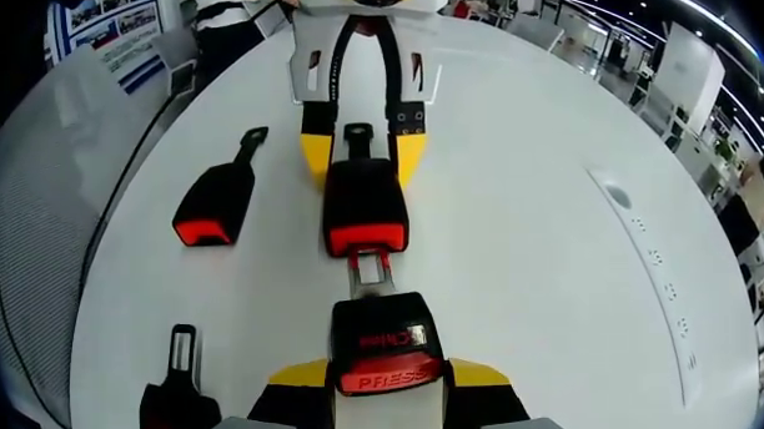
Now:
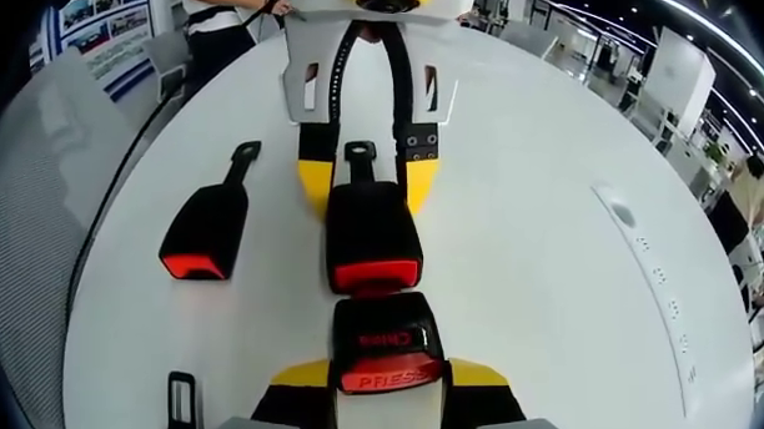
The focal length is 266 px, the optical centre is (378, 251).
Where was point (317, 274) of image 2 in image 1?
[316, 240]
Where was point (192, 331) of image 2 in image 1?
[199, 291]
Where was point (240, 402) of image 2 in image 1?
[237, 353]
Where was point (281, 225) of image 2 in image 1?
[284, 198]
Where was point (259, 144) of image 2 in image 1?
[266, 129]
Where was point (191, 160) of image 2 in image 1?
[203, 145]
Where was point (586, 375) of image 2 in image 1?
[574, 347]
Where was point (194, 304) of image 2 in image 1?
[201, 268]
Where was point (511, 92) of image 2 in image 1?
[511, 82]
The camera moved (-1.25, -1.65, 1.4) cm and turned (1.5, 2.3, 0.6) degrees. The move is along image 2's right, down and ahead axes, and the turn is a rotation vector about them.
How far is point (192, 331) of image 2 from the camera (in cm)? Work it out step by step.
In image 1: (199, 291)
Lens distortion: too large to triangulate
Estimated depth ≈ 12.8 cm
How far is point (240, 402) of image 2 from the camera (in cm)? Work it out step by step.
In image 1: (237, 353)
Lens distortion: too large to triangulate
Estimated depth ≈ 10.8 cm
